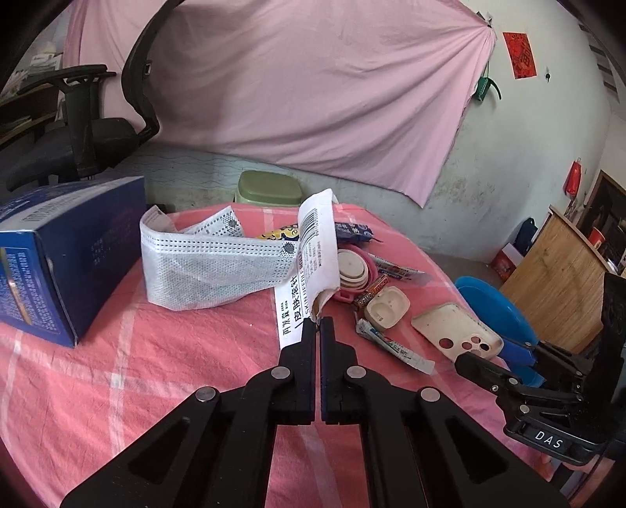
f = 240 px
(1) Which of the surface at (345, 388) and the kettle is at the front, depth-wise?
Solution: I can't see the kettle here.
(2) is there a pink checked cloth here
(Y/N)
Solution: Y
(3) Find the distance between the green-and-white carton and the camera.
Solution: I can't spot any green-and-white carton.
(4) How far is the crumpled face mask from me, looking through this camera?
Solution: Roughly 12 centimetres
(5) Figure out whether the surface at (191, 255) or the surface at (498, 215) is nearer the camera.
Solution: The surface at (191, 255)
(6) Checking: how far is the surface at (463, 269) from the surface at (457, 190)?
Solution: Roughly 60 centimetres
